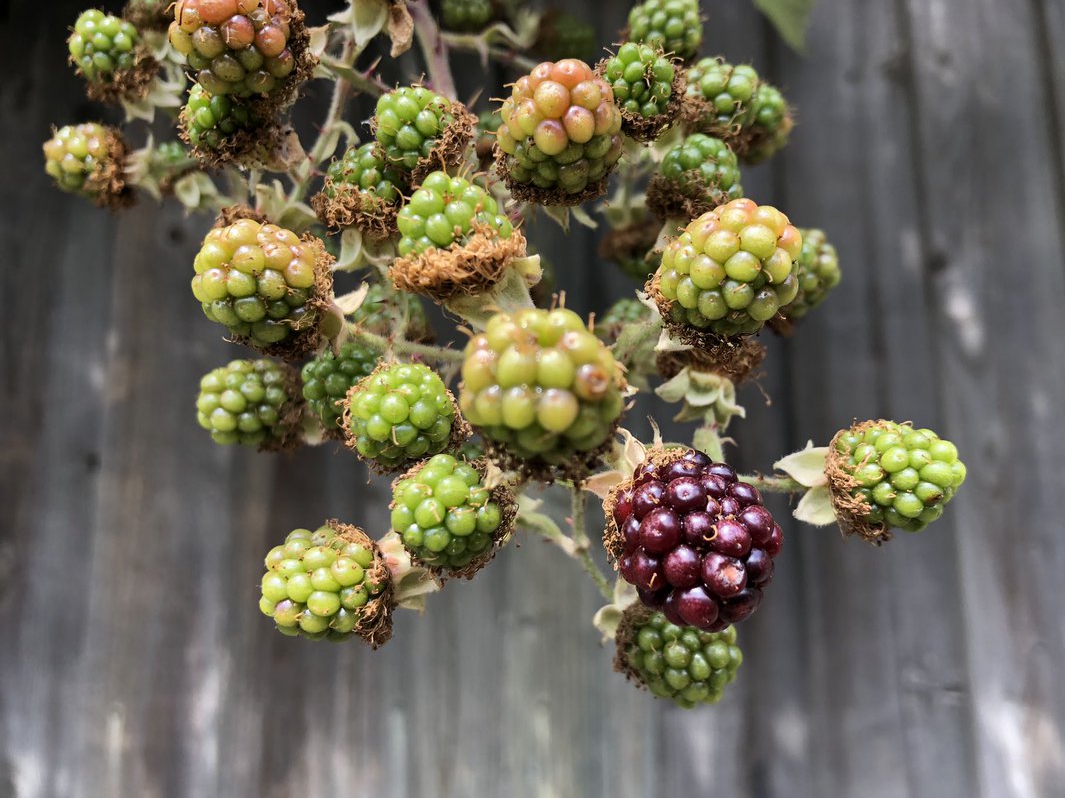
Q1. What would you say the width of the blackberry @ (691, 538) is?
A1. 1.6 centimeters

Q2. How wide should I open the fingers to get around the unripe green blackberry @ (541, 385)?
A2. 1.5 centimeters

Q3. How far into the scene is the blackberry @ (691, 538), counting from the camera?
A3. 10.5 centimeters

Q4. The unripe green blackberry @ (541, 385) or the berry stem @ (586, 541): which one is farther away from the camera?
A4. the berry stem

